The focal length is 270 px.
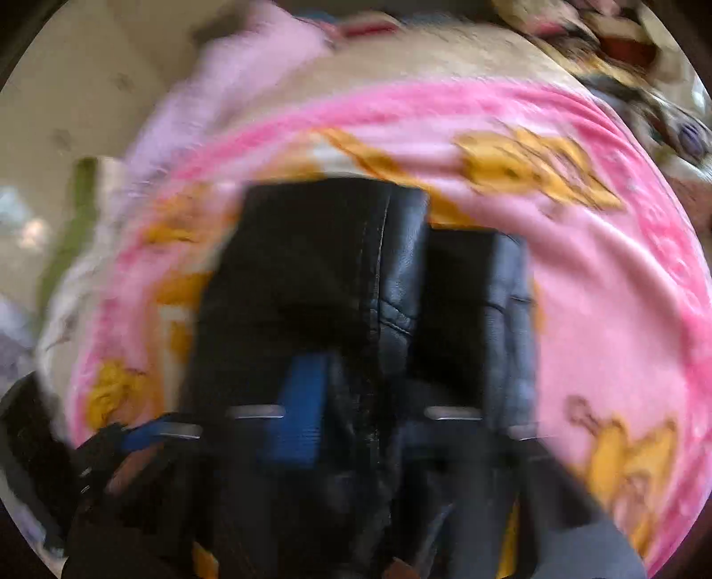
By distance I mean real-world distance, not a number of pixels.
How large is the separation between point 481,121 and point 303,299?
1.247 ft

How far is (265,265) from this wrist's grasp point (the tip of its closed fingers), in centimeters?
6.8

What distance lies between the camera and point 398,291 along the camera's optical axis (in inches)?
4.46

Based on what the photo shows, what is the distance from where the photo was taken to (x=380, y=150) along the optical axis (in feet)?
1.021

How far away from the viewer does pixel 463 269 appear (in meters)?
0.126

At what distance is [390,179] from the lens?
11.30 inches

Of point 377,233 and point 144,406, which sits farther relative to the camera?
point 144,406

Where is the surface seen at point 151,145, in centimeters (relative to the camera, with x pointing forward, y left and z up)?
(59.1, 63.3, 46.2)

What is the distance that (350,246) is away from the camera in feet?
0.390

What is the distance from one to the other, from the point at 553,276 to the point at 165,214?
23.96 inches

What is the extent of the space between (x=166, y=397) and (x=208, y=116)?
31.66 inches

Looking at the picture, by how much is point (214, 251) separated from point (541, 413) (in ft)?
1.286

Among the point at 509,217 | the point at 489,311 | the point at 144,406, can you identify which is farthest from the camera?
the point at 144,406

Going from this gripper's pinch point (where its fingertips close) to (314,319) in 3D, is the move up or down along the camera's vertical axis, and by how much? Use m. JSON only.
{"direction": "up", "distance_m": 0.025}

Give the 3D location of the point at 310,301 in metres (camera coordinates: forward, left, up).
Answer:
(0.115, 0.018, -0.004)

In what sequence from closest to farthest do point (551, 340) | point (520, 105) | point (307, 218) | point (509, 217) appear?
point (307, 218) < point (551, 340) < point (509, 217) < point (520, 105)

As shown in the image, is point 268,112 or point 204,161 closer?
point 204,161

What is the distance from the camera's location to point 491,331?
0.108 meters

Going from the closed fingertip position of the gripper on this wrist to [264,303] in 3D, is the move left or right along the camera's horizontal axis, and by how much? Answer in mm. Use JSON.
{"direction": "left", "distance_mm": 43}

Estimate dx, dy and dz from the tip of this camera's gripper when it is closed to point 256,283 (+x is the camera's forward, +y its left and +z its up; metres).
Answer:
(0.004, 0.050, 0.041)

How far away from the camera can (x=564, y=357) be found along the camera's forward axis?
152 mm

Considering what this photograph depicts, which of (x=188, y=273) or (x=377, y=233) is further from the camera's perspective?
(x=188, y=273)

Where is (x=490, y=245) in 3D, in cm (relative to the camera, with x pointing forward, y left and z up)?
(13.2, -7.3, 2.5)

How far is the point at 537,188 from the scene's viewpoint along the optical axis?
0.727 ft

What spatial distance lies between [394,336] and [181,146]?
2.944 ft

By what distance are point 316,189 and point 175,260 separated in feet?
1.101

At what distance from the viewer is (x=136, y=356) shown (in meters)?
0.290
